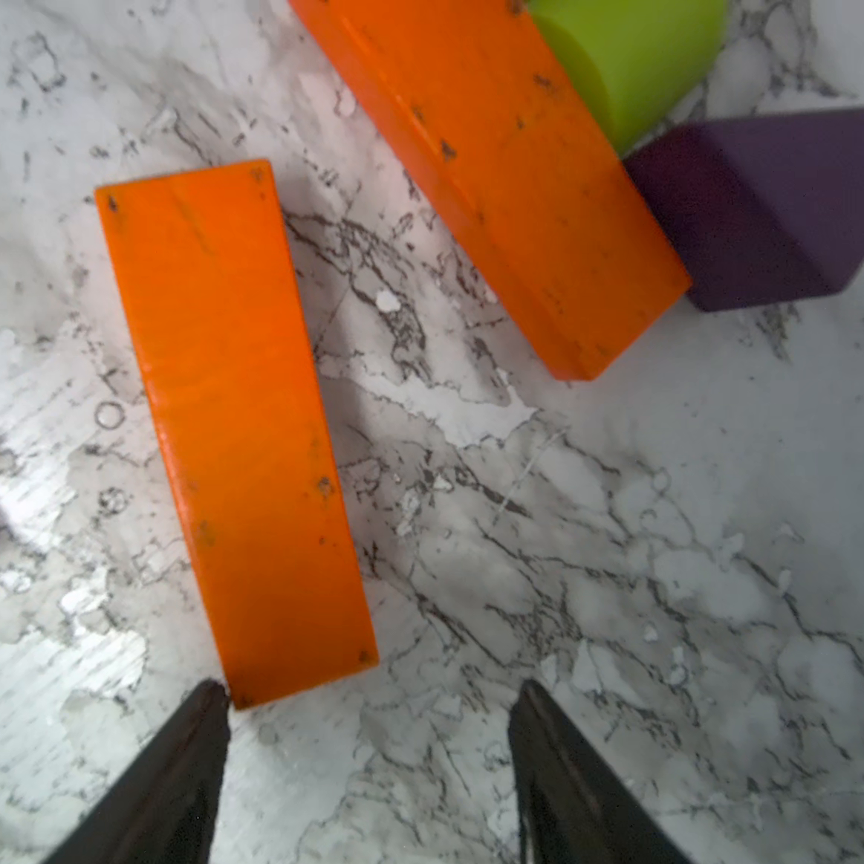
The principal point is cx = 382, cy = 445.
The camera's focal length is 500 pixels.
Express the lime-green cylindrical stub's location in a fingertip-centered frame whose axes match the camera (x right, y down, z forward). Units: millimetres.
[46, -115, -5]
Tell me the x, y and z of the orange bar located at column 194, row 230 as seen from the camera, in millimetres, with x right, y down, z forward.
[-30, -31, 82]
